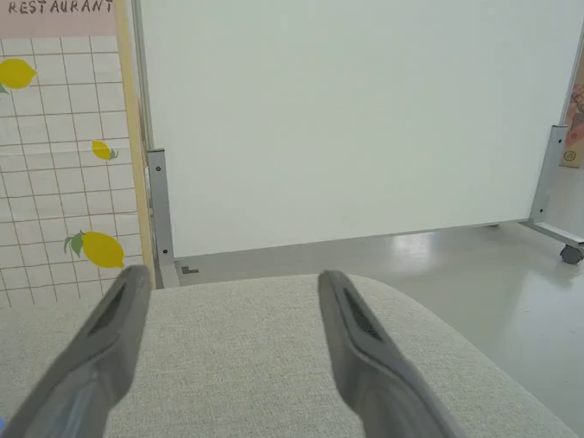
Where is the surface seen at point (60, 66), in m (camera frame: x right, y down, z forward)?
(-0.405, -0.271, 0.703)

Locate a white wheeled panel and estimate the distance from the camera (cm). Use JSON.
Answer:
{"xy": [339, 88], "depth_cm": 107.0}

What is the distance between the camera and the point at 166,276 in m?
1.04

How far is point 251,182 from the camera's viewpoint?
42.41 inches

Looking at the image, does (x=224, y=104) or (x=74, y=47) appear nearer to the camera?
(x=74, y=47)

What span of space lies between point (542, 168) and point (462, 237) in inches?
11.41

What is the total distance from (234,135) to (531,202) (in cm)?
93.6

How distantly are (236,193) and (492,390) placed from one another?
0.82m

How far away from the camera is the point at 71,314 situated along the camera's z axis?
0.36 meters

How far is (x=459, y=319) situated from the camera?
1028 mm

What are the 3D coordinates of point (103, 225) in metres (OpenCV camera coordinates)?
(-0.383, 0.014, 0.818)

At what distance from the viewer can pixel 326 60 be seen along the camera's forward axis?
103.7 cm

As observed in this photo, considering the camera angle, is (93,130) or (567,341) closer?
(93,130)

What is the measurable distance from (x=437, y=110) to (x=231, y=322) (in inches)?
38.94

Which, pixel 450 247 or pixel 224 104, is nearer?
pixel 224 104

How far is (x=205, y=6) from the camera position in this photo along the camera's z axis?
35.61 inches

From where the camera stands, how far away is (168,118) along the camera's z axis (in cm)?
95.5

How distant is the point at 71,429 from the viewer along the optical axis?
60 millimetres
